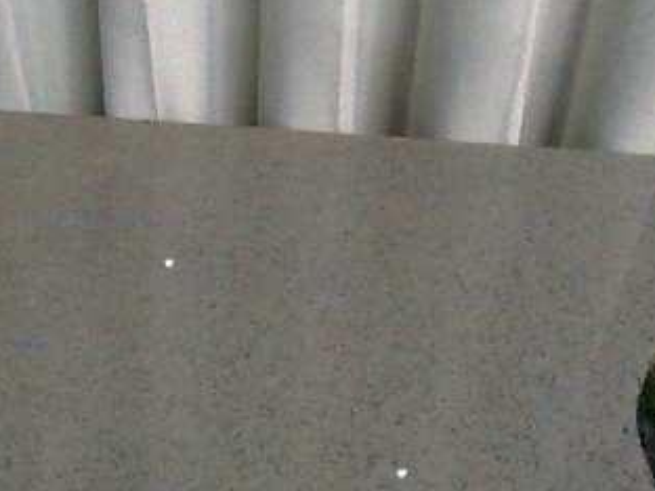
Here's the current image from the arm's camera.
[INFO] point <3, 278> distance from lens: 509 millimetres
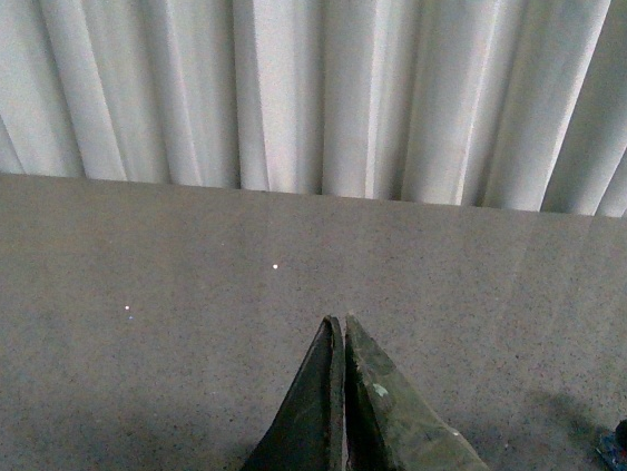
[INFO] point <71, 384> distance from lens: 380 millimetres
